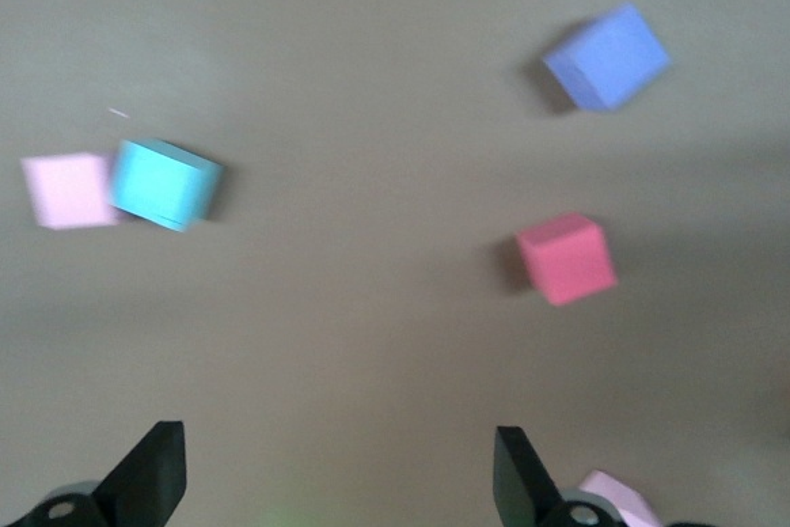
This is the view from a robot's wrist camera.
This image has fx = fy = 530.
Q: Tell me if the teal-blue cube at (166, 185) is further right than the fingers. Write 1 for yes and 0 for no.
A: 0
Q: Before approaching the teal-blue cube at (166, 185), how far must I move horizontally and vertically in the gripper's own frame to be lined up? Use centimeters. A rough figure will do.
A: 16 cm to the left, then 9 cm up
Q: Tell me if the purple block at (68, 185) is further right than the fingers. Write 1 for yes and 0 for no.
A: 0
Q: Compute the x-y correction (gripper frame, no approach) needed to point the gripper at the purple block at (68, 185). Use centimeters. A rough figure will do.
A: 26 cm to the left, then 10 cm up
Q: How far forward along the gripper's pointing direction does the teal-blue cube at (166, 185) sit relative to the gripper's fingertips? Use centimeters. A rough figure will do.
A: 28 cm
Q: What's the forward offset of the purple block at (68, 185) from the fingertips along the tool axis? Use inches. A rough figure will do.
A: 12 in
